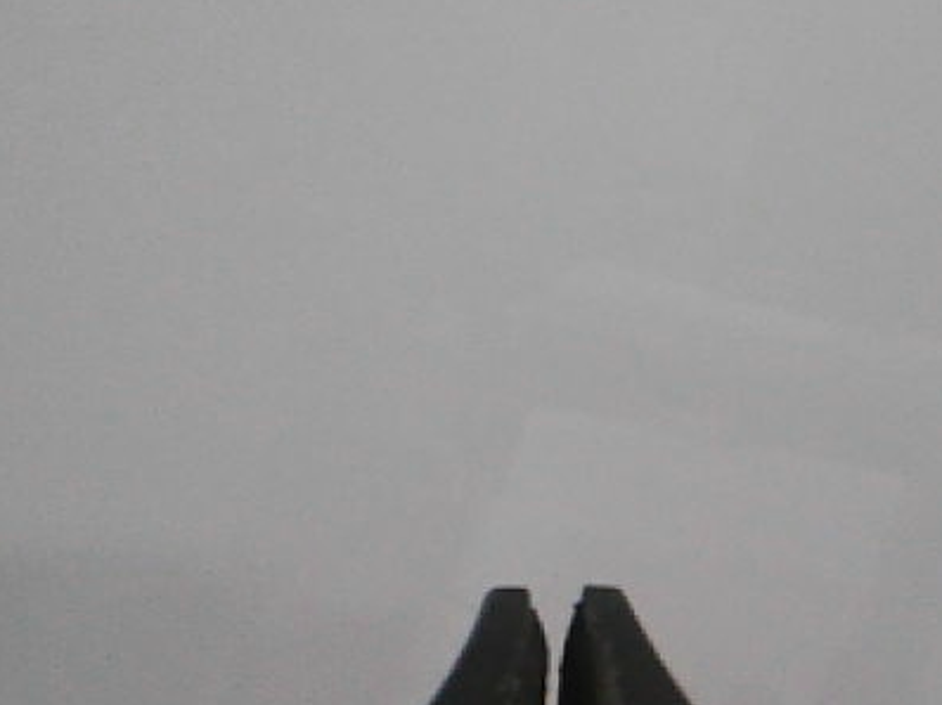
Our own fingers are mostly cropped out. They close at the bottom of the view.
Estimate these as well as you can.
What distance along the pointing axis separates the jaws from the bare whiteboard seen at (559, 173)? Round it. About 0.09 metres
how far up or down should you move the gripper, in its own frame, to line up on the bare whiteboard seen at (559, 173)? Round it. 0.03 metres up
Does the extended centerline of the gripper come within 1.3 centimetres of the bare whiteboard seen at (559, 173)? No
